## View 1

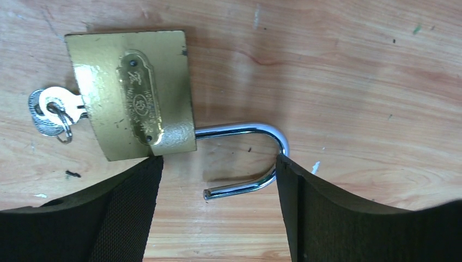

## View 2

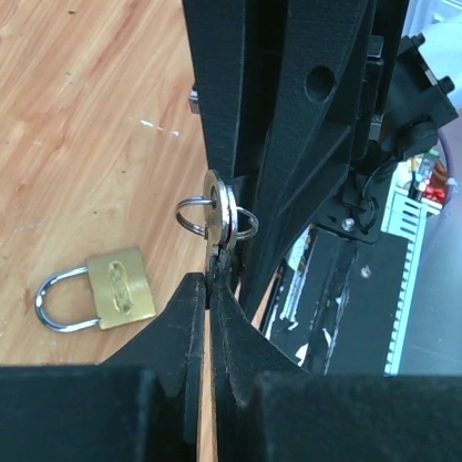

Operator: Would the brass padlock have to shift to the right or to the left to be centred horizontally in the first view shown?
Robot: right
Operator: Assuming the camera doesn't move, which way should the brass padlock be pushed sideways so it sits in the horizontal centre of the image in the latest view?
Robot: right
